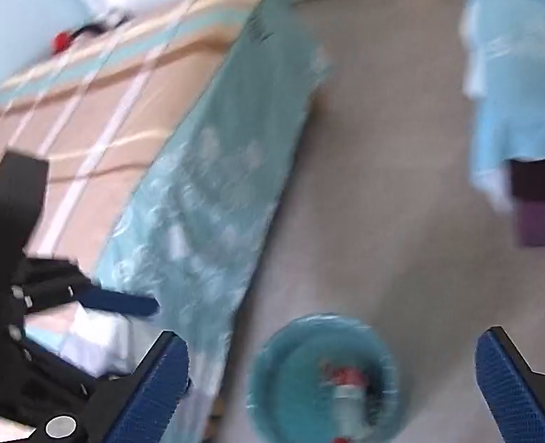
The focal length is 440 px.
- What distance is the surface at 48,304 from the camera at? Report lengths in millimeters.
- 252 mm
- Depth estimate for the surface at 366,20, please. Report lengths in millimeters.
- 1524 mm
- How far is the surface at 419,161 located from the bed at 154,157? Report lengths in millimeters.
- 668 mm
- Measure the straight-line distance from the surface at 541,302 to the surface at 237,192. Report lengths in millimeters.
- 690 mm
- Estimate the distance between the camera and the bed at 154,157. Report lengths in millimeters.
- 799 mm
